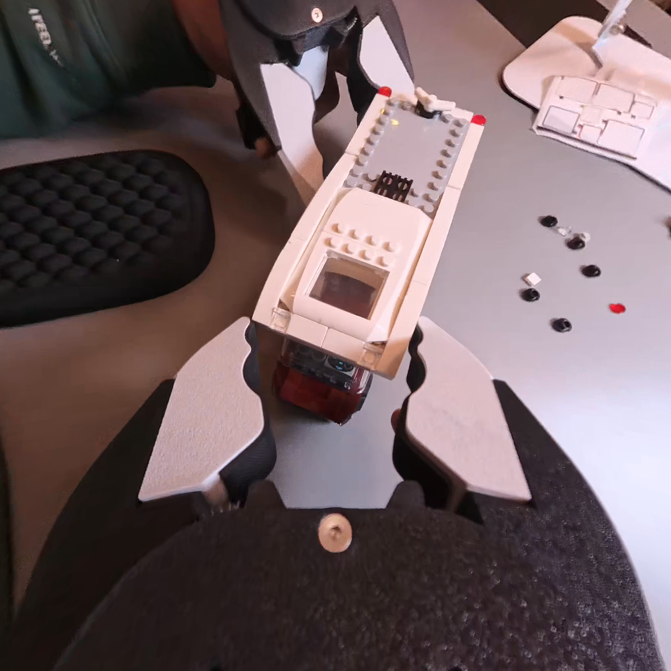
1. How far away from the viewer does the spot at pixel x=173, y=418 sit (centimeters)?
7.5cm
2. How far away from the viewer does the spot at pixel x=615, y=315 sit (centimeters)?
21.2cm
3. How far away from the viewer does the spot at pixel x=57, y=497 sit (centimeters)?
16.2cm
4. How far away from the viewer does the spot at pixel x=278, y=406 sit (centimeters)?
18.3cm
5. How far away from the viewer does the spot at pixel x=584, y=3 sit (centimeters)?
33.4cm
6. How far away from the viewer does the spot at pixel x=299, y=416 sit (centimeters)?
18.2cm
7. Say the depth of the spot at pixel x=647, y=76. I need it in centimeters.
27.9cm
